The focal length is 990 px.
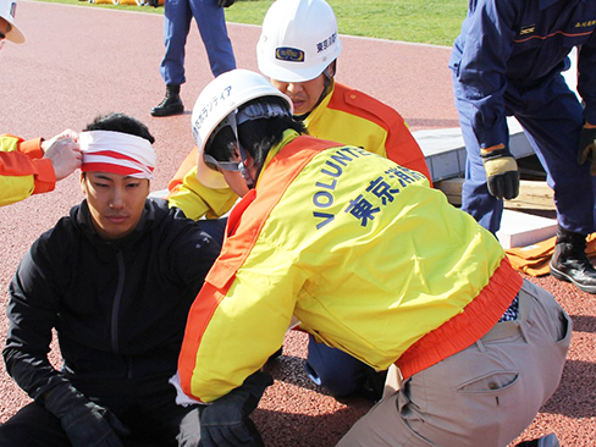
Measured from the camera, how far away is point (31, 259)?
11.0 feet

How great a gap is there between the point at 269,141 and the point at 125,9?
697 inches

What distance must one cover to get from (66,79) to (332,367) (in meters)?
8.15

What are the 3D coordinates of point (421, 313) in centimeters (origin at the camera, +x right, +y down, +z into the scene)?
(34, 25, 276)

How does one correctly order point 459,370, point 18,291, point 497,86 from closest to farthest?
point 459,370 < point 18,291 < point 497,86

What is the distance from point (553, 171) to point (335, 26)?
1785mm

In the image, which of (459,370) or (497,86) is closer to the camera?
(459,370)

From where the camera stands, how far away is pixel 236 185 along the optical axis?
10.1 feet

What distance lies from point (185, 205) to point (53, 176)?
2.65 feet

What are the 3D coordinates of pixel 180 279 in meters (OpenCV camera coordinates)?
(-0.41, 0.19, 3.44)

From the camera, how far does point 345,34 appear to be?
14.8 meters

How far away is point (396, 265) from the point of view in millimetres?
2732

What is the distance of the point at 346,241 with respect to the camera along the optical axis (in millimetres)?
2700

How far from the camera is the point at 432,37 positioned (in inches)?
563

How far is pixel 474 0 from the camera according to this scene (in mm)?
4858

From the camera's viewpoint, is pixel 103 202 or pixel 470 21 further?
pixel 470 21

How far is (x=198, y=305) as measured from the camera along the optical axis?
2.78 m

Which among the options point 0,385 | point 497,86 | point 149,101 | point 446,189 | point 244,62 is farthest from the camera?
point 244,62

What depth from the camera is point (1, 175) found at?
2.95 metres

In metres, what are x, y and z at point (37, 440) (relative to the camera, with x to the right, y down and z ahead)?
(-0.86, 0.71, 3.19)

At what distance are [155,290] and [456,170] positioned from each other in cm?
328

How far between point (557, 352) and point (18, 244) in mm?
3613

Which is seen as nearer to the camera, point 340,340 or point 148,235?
point 340,340
